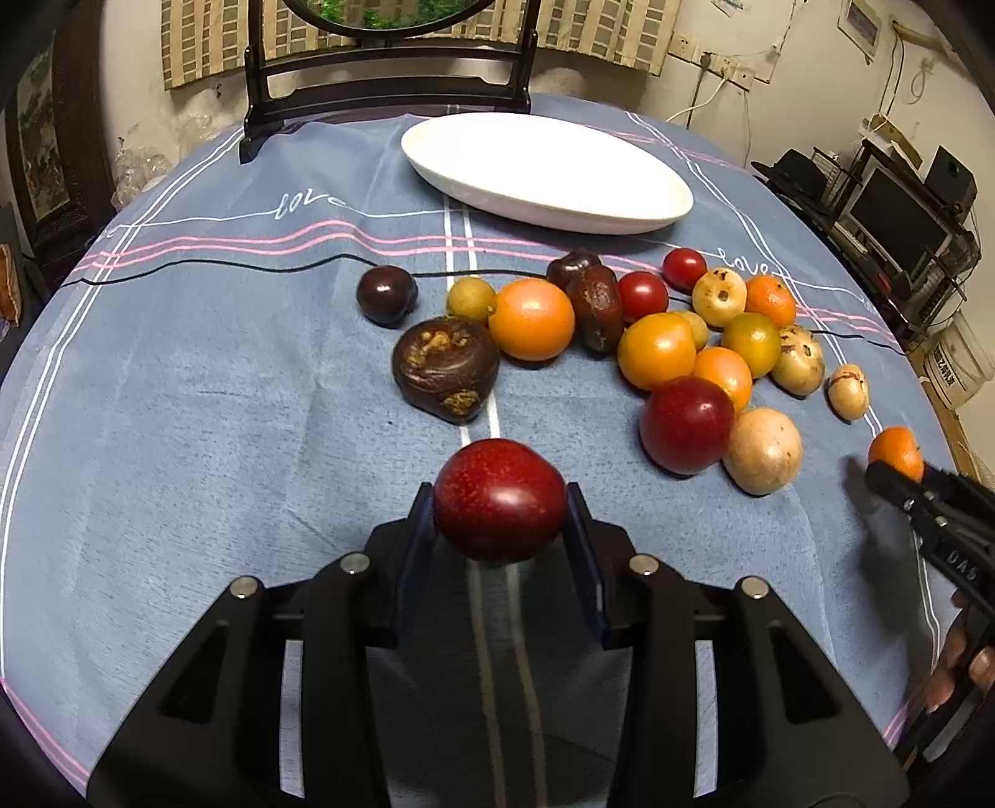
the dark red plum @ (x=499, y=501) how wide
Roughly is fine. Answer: 4 centimetres.
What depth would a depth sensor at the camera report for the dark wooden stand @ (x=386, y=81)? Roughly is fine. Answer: 34 centimetres.
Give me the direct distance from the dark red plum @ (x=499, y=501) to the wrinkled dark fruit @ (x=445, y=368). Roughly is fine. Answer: 6 centimetres.
